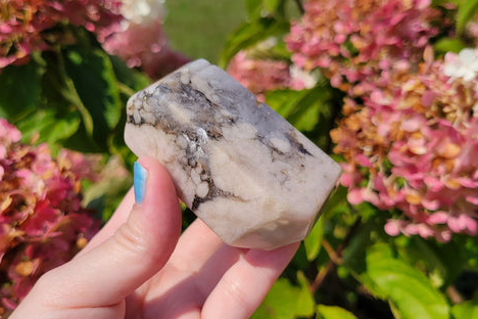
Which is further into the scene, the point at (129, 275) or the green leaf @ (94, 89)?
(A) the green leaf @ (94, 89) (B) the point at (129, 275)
A
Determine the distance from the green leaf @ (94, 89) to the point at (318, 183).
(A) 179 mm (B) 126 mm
A
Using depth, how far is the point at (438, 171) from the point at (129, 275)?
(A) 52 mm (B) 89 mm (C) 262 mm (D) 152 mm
D
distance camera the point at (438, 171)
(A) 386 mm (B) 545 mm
A
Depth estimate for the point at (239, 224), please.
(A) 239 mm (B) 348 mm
B
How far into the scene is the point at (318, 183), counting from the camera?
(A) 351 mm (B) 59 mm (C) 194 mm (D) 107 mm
A
